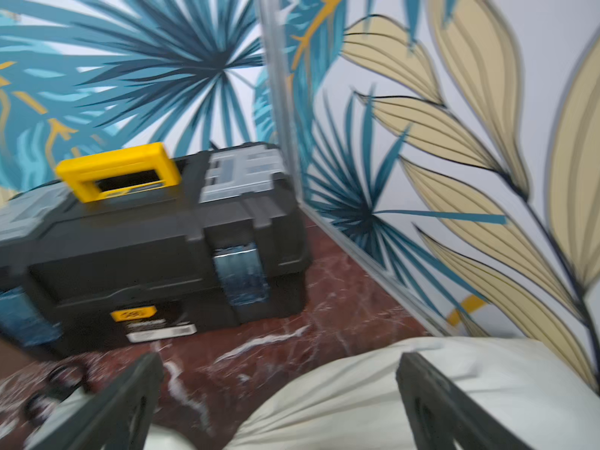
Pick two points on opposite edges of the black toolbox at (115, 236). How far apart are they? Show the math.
Actual span: about 23.6 cm
Edges: (100, 154), (136, 343)
Span in pixels = sqrt((136 - 100)^2 + (343 - 154)^2) = 192 px
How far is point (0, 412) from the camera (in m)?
0.32
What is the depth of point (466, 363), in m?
0.21
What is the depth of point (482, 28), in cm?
21.4
